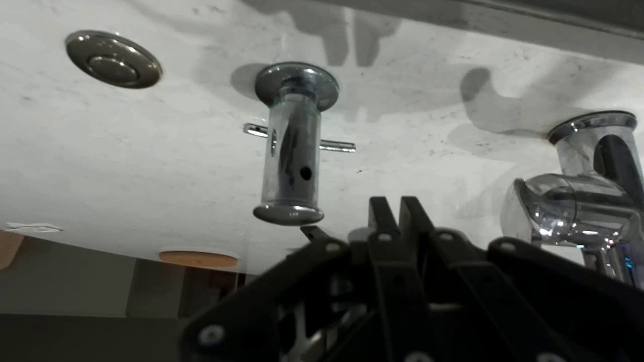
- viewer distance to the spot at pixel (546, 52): 186 mm
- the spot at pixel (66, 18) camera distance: 175 mm
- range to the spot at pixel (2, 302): 3621 mm
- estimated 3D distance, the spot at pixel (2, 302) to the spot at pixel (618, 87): 4918 mm
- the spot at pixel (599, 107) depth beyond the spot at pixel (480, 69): 31 mm
